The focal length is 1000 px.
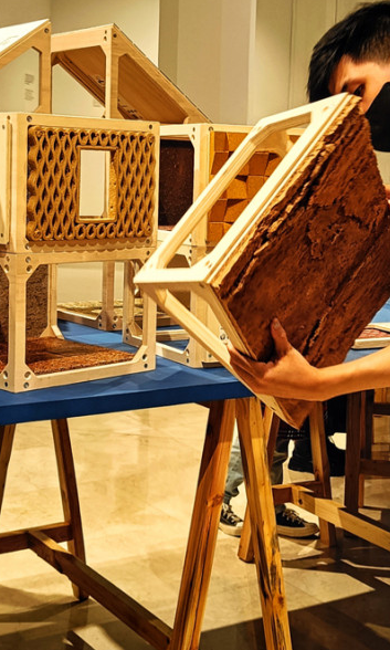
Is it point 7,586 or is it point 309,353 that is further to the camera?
point 7,586

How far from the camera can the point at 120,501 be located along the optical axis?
4.25 metres

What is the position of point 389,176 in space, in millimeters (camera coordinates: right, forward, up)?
(2368, 12174, 1815)

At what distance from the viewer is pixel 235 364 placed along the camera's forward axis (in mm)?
1528

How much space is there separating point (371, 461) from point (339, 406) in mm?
567

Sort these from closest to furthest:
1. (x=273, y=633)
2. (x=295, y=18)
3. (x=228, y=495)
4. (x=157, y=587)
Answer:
(x=273, y=633) < (x=157, y=587) < (x=228, y=495) < (x=295, y=18)

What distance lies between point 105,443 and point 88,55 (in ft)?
9.49

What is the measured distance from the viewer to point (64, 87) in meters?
13.1

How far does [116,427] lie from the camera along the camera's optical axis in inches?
217

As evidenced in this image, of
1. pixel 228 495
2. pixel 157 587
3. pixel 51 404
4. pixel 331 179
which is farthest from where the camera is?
pixel 228 495

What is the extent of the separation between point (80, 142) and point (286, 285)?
0.90 metres

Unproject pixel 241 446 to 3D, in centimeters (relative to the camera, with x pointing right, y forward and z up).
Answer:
(11, 239, -29)

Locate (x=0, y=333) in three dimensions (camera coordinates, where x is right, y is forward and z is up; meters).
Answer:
(-0.50, 2.57, -0.02)

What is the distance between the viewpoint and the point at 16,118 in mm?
2041

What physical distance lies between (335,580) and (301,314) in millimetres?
2213

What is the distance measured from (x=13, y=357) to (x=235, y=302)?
832 millimetres

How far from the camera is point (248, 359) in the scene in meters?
1.50

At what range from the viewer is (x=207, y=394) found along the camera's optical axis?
7.29 ft

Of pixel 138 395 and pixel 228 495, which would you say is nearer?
pixel 138 395

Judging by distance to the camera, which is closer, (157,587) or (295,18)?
(157,587)

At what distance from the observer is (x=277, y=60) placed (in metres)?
12.5

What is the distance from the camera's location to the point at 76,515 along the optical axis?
3.22 meters

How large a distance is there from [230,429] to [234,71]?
3817mm
